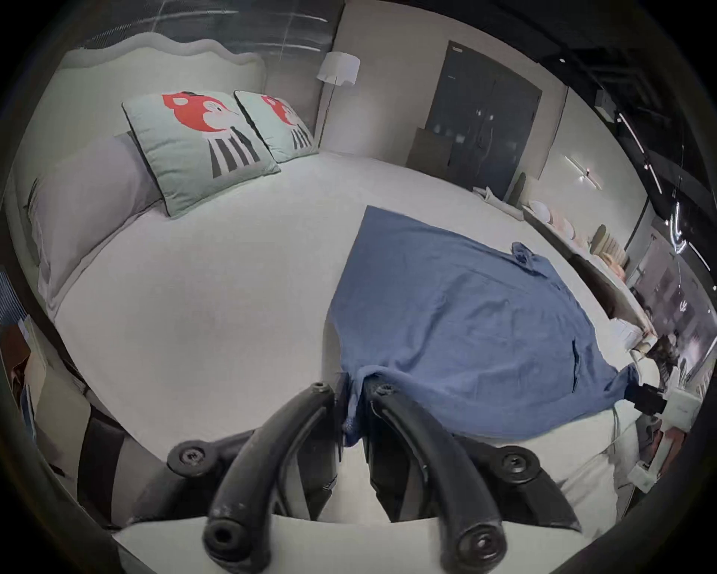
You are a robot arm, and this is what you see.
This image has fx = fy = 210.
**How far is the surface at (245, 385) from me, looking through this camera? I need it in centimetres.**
16

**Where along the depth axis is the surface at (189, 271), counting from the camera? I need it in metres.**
0.23

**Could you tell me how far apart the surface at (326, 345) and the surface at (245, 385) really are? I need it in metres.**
0.09

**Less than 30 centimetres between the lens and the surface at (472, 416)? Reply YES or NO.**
YES

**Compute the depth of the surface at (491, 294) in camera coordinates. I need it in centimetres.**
32

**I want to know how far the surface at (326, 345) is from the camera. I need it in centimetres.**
20

